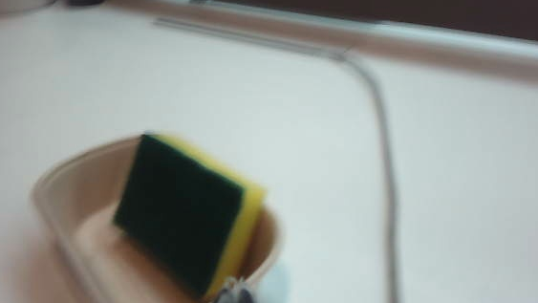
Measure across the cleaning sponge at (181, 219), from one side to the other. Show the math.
Actual span: about 7.7 cm
Edges: (157, 262), (215, 160)
Span in the image = sqrt((215 - 157)^2 + (262 - 160)^2) = 117 px
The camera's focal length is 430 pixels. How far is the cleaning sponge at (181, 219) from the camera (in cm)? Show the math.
Depth = focal length * actual span / span in the image = 430 * 7.7 / 117 = 28.3 cm
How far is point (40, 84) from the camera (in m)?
0.581
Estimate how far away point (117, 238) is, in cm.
33.1
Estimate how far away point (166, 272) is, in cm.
30.1
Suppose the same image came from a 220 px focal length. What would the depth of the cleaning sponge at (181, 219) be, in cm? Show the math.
Depth = focal length * actual span / span in the image = 220 * 7.7 / 117 = 14.5 cm
